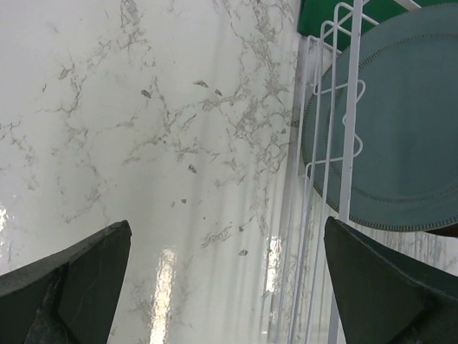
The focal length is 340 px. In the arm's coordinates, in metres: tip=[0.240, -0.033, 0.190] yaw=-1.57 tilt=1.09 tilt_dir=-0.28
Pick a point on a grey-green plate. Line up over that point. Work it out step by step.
Grey-green plate: at (430, 65)
Going straight down, the gripper lands at: (134, 231)
Error right in the image ≈ 0.241 m
Error up in the image ≈ 0.153 m
Image right, in the arm's axes = (cos(yaw), sin(yaw)) = (cos(-1.57), sin(-1.57)) = (0.001, -1.000)
Image up, in the arm's axes = (-sin(yaw), cos(yaw)) = (1.000, 0.001)
Move = error right × image right + error up × image up = 0.241 × (0.001, -1.000) + 0.153 × (1.000, 0.001) = (0.153, -0.241) m
New position = tip + move = (0.240, -0.033) + (0.153, -0.241) = (0.393, -0.274) m
Distance to move = √(0.153² + (-0.241)²) = 0.285 m
Lined up already (within 0.02 m)? 0.285 ≥ 0.02, so no
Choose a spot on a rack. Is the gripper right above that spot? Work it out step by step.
Rack: at (307, 296)
Going straight down, the gripper lands at: (134, 231)
Error right in the image ≈ 0.205 m
Error up in the image ≈ -0.077 m
Image right, in the arm's axes = (cos(yaw), sin(yaw)) = (cos(-1.57), sin(-1.57)) = (0.001, -1.000)
Image up, in the arm's axes = (-sin(yaw), cos(yaw)) = (1.000, 0.001)
Move = error right × image right + error up × image up = 0.205 × (0.001, -1.000) + (-0.077) × (1.000, 0.001) = (-0.077, -0.205) m
New position = tip + move = (0.240, -0.033) + (-0.077, -0.205) = (0.163, -0.238) m
Distance to move = √((-0.077)² + (-0.205)²) = 0.219 m
Lined up (within 0.02 m)? 0.219 ≥ 0.02, so no
